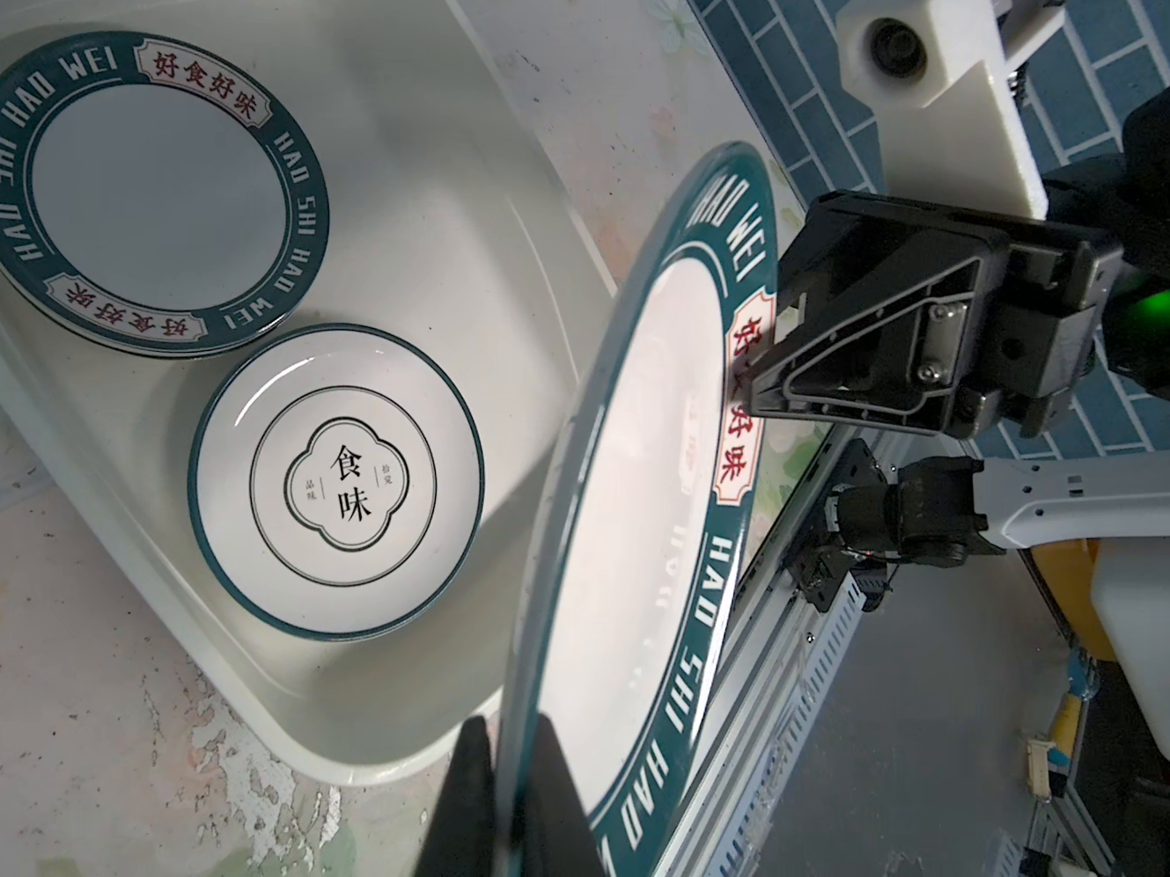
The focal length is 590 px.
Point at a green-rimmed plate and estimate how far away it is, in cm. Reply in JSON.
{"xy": [146, 182], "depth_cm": 34.7}
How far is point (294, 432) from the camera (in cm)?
36.6
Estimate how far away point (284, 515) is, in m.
0.354
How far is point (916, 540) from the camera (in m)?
0.535
